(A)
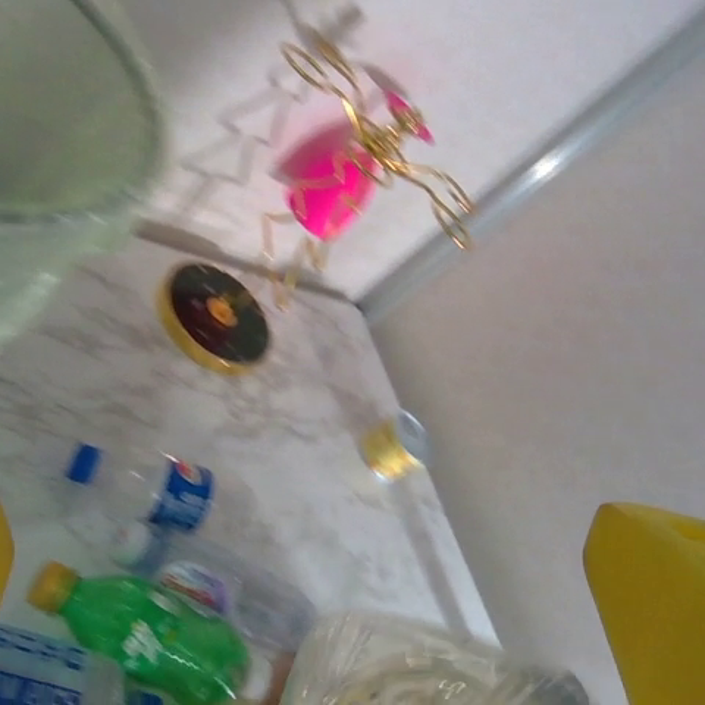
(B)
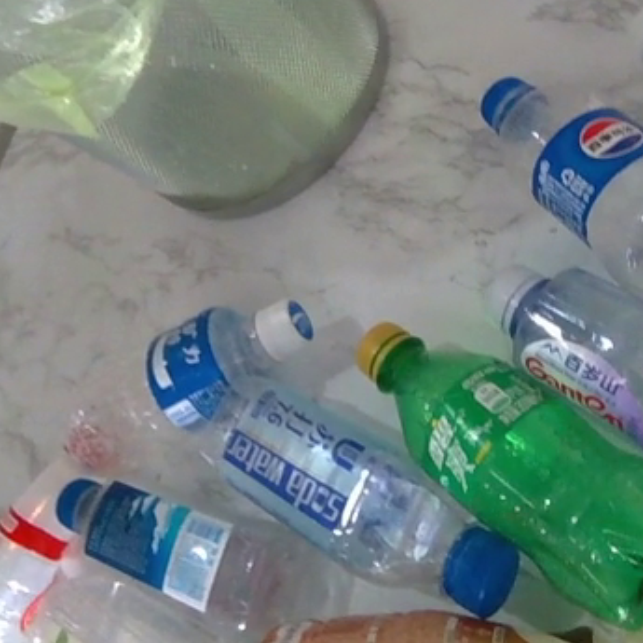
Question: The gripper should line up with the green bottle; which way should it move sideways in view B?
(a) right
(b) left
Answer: (a) right

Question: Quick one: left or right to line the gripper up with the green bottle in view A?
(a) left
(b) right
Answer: (a) left

